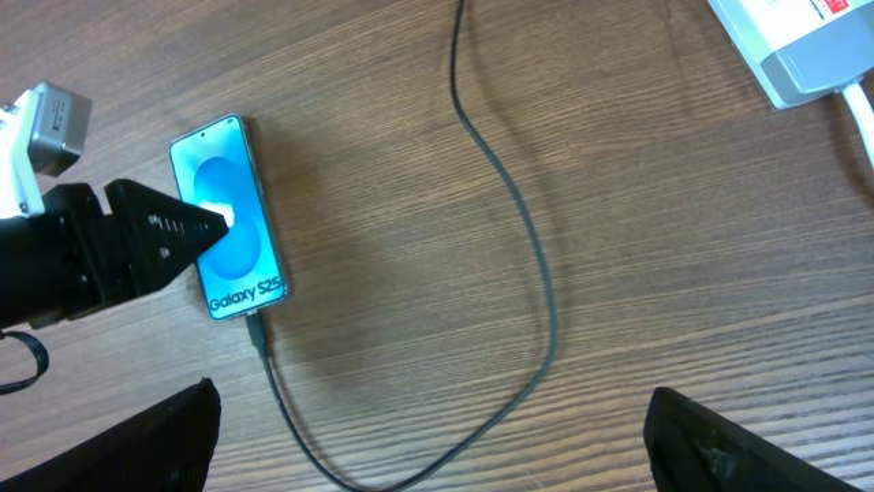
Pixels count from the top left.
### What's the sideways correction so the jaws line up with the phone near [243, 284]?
That's 6 inches left.

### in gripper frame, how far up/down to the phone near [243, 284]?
Move 4 inches down.

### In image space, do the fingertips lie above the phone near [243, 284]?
No.

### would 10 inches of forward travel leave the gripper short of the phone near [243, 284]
No.

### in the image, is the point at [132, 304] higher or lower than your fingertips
The point at [132, 304] is higher in the image.

